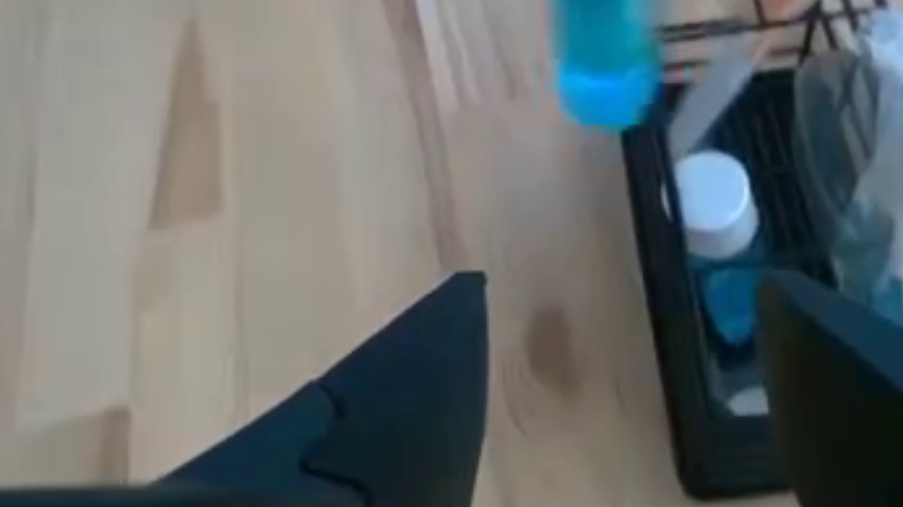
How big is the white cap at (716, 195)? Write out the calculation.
True span ~ 2.8 cm
Endpoints: (709, 152), (726, 257)
Span in the image = sqrt((726 - 709)**2 + (257 - 152)**2) = 106 px
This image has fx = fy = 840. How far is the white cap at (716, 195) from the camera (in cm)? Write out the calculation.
Distance = focal length * true span / span in the image = 840 * 2.8 / 106 = 22.2 cm
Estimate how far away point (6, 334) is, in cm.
32.2
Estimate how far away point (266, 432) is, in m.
0.06
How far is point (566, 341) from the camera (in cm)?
30.3
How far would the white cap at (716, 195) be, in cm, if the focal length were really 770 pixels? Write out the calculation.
Distance = focal length * true span / span in the image = 770 * 2.8 / 106 = 20.3 cm
